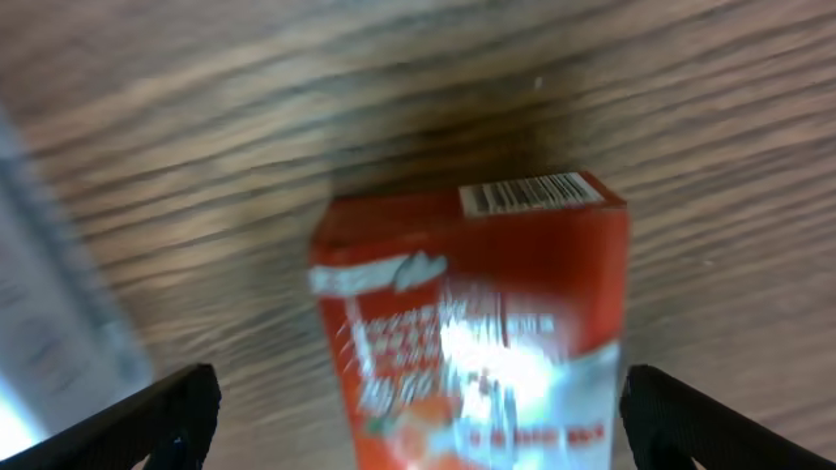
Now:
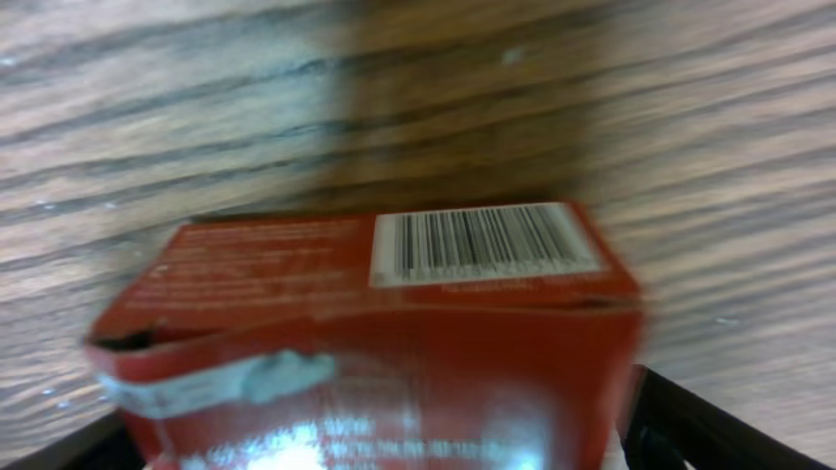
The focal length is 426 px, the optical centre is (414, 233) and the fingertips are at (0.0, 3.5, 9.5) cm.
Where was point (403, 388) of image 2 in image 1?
[488, 280]
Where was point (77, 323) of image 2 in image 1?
[246, 280]
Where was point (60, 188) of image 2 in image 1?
[252, 181]
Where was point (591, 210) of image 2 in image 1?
[599, 179]
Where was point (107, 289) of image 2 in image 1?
[269, 253]
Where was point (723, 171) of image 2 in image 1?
[685, 149]
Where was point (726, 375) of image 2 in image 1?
[715, 308]
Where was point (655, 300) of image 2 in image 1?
[653, 247]
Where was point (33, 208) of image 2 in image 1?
[232, 195]
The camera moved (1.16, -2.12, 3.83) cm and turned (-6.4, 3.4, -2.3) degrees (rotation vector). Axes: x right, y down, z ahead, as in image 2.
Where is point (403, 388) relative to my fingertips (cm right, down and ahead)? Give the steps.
Match in image 1: (488, 280)
Lens distortion: small
With the camera's turn undone = (488, 280) rotated by (6.4, -3.4, 2.3) degrees = (461, 234)
Disparity in y = 234 - 388 = -154 px
Pixels from centre = 234 - 233 = 1 px
Depth = (focal length * move down - pixels from centre * move ahead) / disparity = (426 * (-2.12) - 1 * 3.83) / (-154) = (-903.12 - 3.83) / (-154) = -906.95 / (-154) = 5.9 cm
Right of the camera = (x - centre x) * depth / focal length = (403 - 414) * 5.9 / 426 = -0.2 cm
Down from the camera = (y - centre y) * depth / focal length = (388 - 233) * 5.9 / 426 = 2.1 cm
Offset = (right, down, depth) - fingertips = (-0.2, 2.1, 5.9) - (0.0, 3.5, 9.5) = (-0.2, -1.4, -3.6) cm
Between the fingers? no
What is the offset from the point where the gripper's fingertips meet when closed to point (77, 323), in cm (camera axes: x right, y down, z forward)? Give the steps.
Match in image 1: (246, 280)
Lens distortion: small
With the camera's turn undone = (246, 280) rotated by (6.4, -3.4, 2.3) degrees = (216, 225)
Disparity in x = 216 - 77 = 139 px
Pixels from centre = 216 - 414 = -198 px
Depth = (focal length * move right - pixels from centre * move ahead) / disparity = (426 * 1.16 - (-198) * 3.83) / 139 = (494.16 - (-758.34)) / 139 = 1252.5 / 139 = 9.0 cm
Right of the camera = (x - centre x) * depth / focal length = (77 - 414) * 9.0 / 426 = -7.1 cm
Down from the camera = (y - centre y) * depth / focal length = (323 - 233) * 9.0 / 426 = 1.9 cm
Offset = (right, down, depth) - fingertips = (-7.1, 1.9, 9.0) - (0.0, 3.5, 9.5) = (-7.1, -1.6, -0.5) cm
Between the fingers? no
